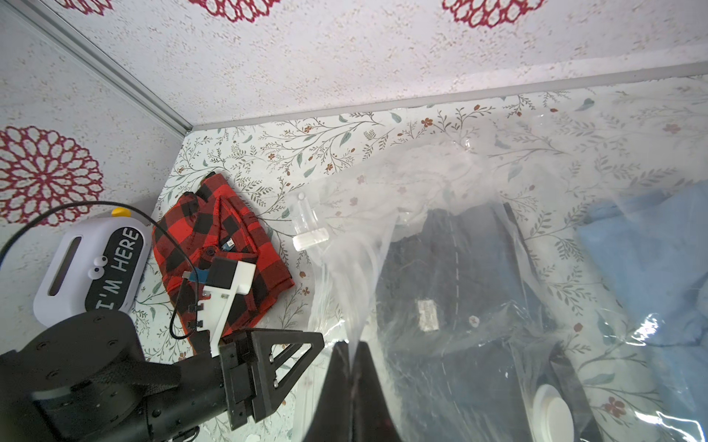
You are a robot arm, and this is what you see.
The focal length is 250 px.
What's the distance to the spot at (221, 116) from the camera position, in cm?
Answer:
63.4 cm
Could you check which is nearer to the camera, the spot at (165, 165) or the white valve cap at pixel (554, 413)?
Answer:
The white valve cap at pixel (554, 413)
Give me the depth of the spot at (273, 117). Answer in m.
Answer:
0.567 m
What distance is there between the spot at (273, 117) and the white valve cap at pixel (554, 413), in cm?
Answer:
62.9 cm
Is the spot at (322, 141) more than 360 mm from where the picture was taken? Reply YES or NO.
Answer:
YES
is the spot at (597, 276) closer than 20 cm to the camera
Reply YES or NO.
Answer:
NO
